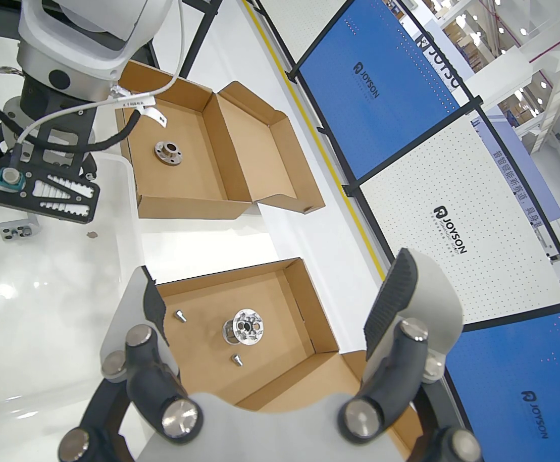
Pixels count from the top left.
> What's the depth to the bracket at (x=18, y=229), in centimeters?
29.5 centimeters
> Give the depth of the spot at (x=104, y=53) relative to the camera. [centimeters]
19.0 centimeters
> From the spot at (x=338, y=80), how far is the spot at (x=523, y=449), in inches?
127.1 inches
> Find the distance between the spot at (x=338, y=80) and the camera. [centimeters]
222.8 centimeters
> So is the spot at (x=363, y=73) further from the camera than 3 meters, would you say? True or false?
false
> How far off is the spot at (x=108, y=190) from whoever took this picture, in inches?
14.8 inches
